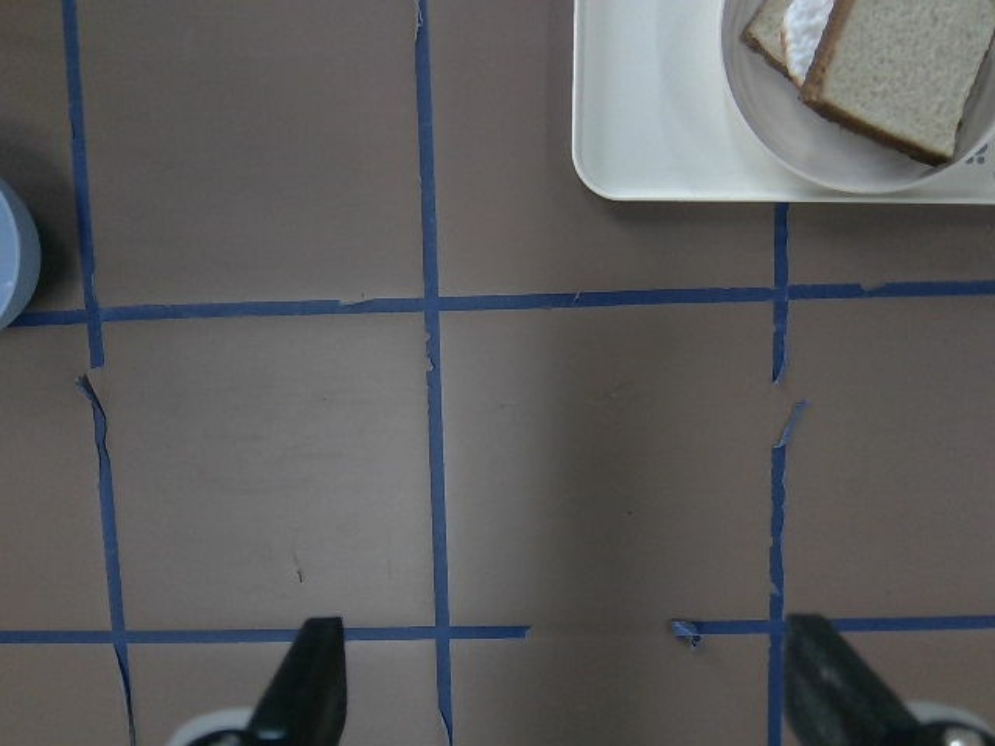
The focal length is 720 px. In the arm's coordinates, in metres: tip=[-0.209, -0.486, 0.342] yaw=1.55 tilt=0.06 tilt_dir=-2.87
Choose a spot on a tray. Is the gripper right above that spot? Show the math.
Tray: pixel (661, 135)
Going straight down, the gripper lands at: (532, 431)
Error right in the image ≈ 0.090 m
Error up in the image ≈ 0.199 m
Image right, in the arm's axes = (cos(yaw), sin(yaw)) = (cos(1.55), sin(1.55)) = (0.021, 1.000)
Image up, in the arm's axes = (-sin(yaw), cos(yaw)) = (-1.000, 0.021)
Move = error right × image right + error up × image up = 0.090 × (0.021, 1.000) + 0.199 × (-1.000, 0.021) = (-0.197, 0.094) m
Goal = tip + move = (-0.209, -0.486) + (-0.197, 0.094) = (-0.406, -0.392) m
Length of the move = √((-0.197)² + 0.094²) = 0.218 m
Lined up (within 0.02 m)? 0.218 ≥ 0.02, so no
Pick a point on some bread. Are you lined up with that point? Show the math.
Bread: pixel (893, 73)
Going straight down, the gripper lands at: (532, 431)
Error right in the image ≈ 0.220 m
Error up in the image ≈ 0.221 m
Image right, in the arm's axes = (cos(yaw), sin(yaw)) = (cos(1.55), sin(1.55)) = (0.021, 1.000)
Image up, in the arm's axes = (-sin(yaw), cos(yaw)) = (-1.000, 0.021)
Move = error right × image right + error up × image up = 0.220 × (0.021, 1.000) + 0.221 × (-1.000, 0.021) = (-0.216, 0.225) m
Goal = tip + move = (-0.209, -0.486) + (-0.216, 0.225) = (-0.425, -0.261) m
Length of the move = √((-0.216)² + 0.225²) = 0.312 m
Lined up (within 0.02 m)? 0.312 ≥ 0.02, so no
